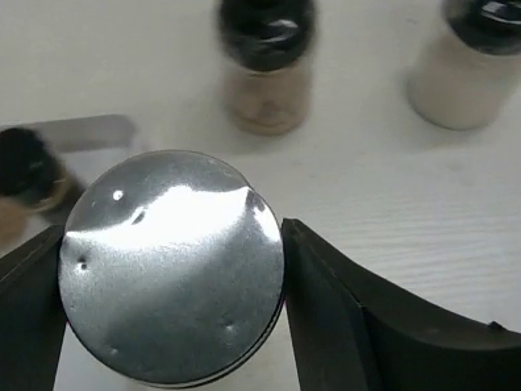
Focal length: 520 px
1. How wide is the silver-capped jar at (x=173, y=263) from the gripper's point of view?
Approximately 2.2 in.
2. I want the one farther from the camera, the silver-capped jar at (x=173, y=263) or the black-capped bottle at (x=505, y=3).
The black-capped bottle.
